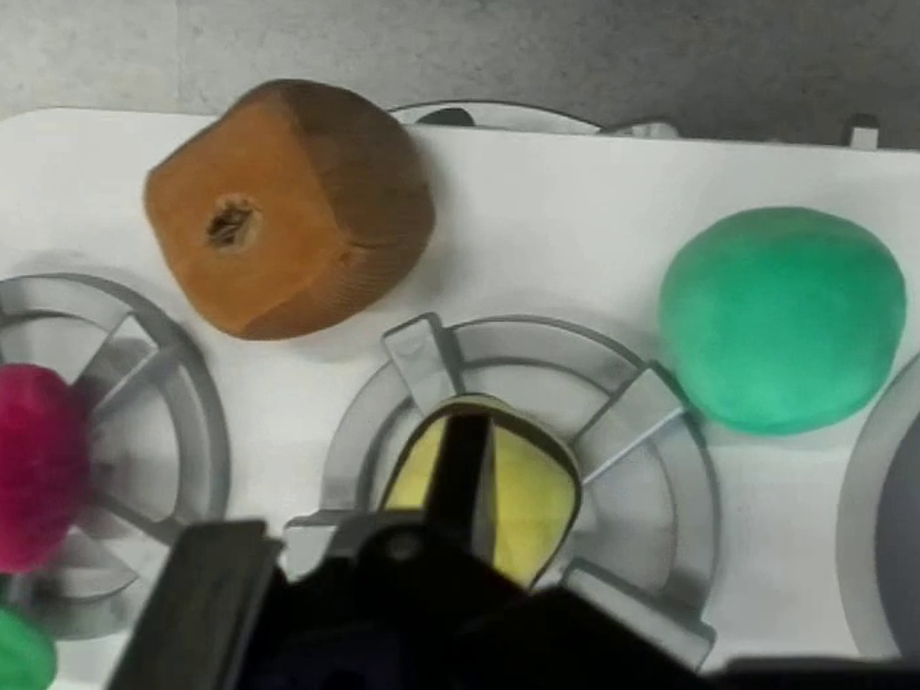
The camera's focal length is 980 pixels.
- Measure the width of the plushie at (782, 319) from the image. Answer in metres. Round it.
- Maybe 0.07 m.
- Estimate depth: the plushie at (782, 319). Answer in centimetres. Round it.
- Its depth is about 26 cm.
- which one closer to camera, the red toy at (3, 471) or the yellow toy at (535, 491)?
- The yellow toy is the nearer one.
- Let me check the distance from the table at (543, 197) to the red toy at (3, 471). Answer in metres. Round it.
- Around 0.19 m, point to point.
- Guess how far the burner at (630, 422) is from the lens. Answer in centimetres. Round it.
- Approximately 30 cm.
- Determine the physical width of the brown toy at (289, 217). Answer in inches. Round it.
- Roughly 3 in.
